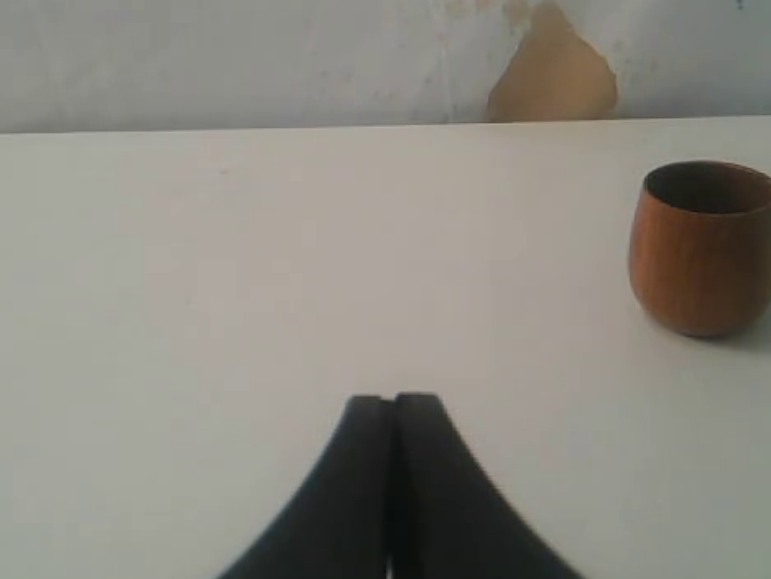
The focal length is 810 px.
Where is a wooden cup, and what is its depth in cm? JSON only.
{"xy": [707, 222], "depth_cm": 38.2}
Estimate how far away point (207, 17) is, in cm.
71.7
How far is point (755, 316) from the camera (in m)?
0.409
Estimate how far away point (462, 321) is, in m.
0.451
